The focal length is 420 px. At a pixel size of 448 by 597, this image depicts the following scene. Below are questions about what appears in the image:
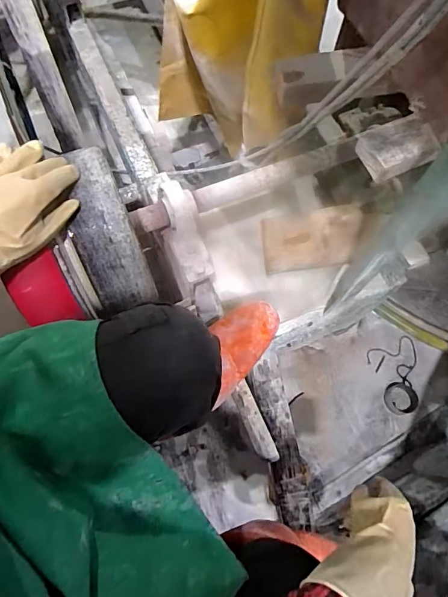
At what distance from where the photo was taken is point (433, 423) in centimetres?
120.3

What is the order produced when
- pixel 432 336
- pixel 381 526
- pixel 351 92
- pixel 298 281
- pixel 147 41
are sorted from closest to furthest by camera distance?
pixel 381 526 → pixel 351 92 → pixel 298 281 → pixel 432 336 → pixel 147 41

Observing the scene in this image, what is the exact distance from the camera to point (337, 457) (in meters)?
1.17

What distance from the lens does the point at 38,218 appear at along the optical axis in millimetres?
503

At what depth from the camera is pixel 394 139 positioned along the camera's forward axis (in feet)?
1.99

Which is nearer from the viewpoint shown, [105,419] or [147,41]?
[105,419]

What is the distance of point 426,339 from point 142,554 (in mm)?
1125

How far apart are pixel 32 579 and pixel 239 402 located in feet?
1.48

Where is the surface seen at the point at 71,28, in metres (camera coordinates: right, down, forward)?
(-0.375, -0.667, 1.037)

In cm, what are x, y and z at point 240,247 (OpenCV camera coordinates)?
(3.6, -11.3, 92.1)

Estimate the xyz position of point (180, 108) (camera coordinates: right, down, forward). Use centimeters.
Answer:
(-12.5, -54.5, 120.5)

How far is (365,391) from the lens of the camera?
1.23 m

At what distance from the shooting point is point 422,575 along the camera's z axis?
76.4cm

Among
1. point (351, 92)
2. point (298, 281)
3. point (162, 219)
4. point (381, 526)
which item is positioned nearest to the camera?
point (381, 526)

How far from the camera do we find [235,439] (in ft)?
3.83

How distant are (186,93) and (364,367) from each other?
0.94 m

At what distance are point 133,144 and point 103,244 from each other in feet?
1.43

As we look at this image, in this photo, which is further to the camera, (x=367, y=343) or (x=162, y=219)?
(x=367, y=343)

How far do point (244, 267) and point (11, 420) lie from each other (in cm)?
61.8

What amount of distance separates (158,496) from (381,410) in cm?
92.7

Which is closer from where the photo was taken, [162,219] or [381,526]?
[381,526]

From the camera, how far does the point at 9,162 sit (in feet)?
1.74

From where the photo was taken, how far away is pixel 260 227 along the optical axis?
919 millimetres
